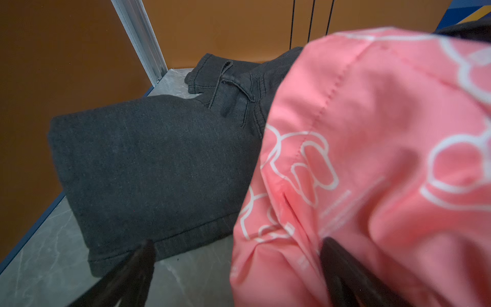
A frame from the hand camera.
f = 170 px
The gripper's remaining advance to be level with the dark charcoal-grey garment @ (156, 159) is 2.9 inches.
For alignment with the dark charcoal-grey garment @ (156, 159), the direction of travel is left.
